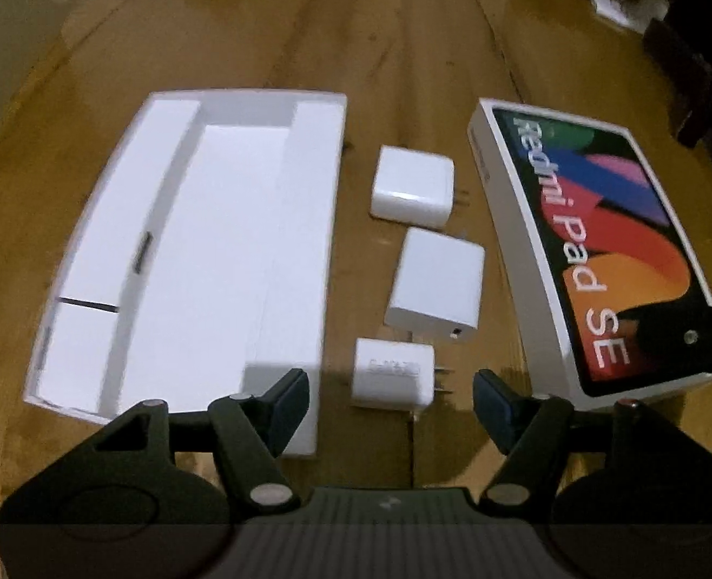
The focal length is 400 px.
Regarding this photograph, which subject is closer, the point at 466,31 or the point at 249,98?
the point at 249,98

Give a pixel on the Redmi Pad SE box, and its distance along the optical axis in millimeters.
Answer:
(589,240), 241 millimeters

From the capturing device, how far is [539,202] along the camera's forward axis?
0.829 ft

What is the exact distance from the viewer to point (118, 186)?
0.783 ft

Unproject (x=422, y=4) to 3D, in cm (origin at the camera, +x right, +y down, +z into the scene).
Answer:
(8.7, -41.6, 47.5)

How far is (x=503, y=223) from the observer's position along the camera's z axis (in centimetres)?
26.8

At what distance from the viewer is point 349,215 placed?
274 mm

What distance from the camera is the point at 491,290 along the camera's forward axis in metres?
0.255

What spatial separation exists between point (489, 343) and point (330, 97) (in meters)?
0.219

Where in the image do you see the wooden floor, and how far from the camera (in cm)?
[427, 57], 38.9 cm

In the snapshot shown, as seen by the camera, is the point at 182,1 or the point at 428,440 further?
the point at 182,1

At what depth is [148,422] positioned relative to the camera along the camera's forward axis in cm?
8.3

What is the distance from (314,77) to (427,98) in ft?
0.361

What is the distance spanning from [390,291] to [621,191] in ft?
0.705

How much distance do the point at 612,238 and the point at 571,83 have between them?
0.310 meters

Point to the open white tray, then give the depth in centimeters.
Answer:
(188, 251), 25.0 centimeters

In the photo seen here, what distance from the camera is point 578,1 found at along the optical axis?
66.5 centimetres

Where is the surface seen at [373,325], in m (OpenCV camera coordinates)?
(0.010, 0.021, 0.237)

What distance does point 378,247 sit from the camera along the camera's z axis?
0.864ft

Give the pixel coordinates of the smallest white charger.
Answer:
(393, 373)
